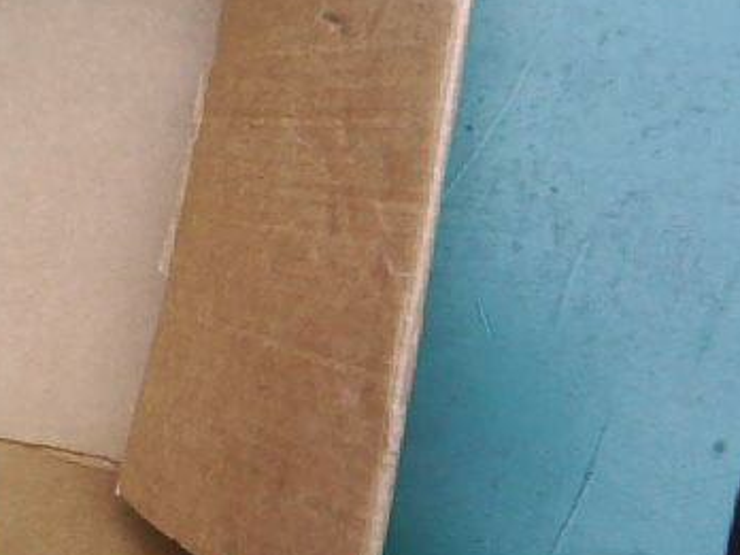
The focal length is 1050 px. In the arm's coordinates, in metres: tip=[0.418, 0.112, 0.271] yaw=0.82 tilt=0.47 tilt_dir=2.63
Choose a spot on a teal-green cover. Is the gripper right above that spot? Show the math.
Teal-green cover: at (732, 88)
Spot straight below the gripper: (396, 443)
Error right in the picture ~ 0.088 m
Error up in the picture ~ 0.092 m
Picture right, in the arm's axes = (cos(yaw), sin(yaw)) = (cos(0.82), sin(0.82)) = (0.682, 0.731)
Picture up, in the arm's axes = (-sin(yaw), cos(yaw)) = (-0.731, 0.682)
Move = error right * picture right + error up * picture up = 0.088 * (0.682, 0.731) + 0.092 * (-0.731, 0.682) = (-0.007, 0.127) m
New position = tip + move = (0.418, 0.112) + (-0.007, 0.127) = (0.411, 0.239) m
Length of the move = sqrt((-0.007)**2 + 0.127**2) = 0.127 m
Lined up (within 0.02 m)? 0.127 >= 0.02, so no
